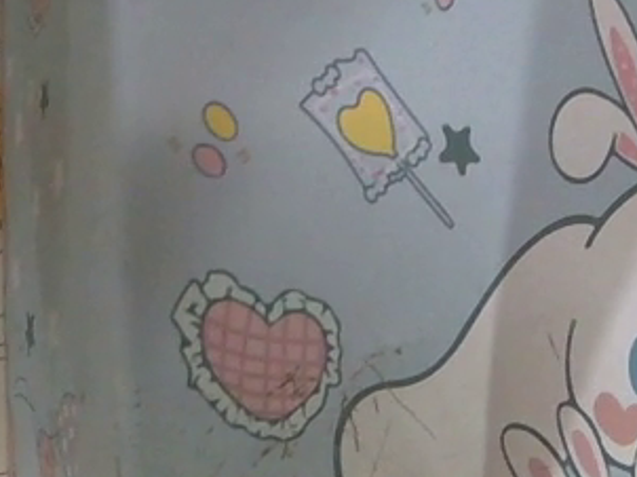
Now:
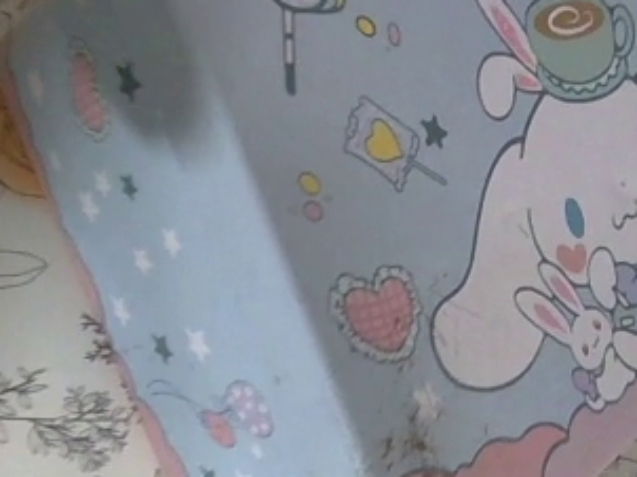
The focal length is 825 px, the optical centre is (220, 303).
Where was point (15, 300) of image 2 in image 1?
hidden
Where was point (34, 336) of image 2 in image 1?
hidden
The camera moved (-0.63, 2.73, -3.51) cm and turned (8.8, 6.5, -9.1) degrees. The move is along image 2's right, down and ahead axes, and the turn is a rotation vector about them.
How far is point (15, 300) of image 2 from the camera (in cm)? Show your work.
Match in image 1: hidden, so can't triangulate
Estimated depth ~ 17.6 cm
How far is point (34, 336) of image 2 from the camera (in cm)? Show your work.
Match in image 1: hidden, so can't triangulate
Estimated depth ~ 17.8 cm
